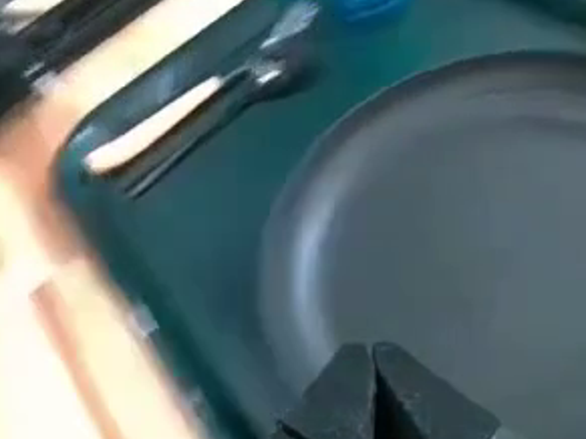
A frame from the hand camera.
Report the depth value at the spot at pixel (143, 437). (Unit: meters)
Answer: The camera is 0.357 meters from the spot at pixel (143, 437).
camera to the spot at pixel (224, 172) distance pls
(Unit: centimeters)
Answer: Its depth is about 46.7 centimeters.
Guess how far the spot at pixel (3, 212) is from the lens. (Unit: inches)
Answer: Around 20.6 inches.
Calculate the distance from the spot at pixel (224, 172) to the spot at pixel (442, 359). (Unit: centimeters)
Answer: Around 21.8 centimeters, point to point.
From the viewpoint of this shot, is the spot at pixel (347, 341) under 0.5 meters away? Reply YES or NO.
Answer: YES
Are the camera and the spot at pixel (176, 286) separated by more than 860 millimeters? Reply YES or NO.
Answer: NO
